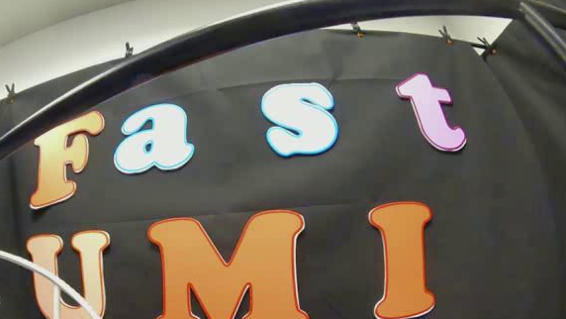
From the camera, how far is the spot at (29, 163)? approximately 91.7 centimeters
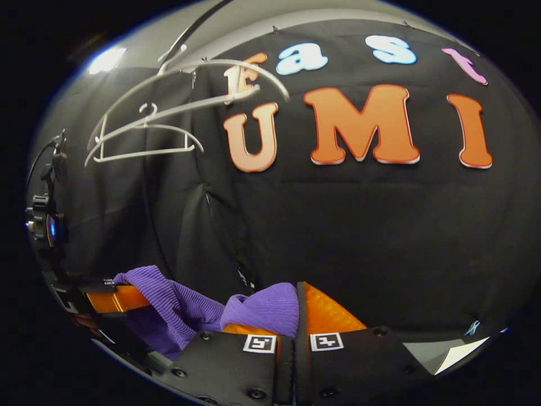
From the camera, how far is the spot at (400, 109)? approximately 40.1 centimeters
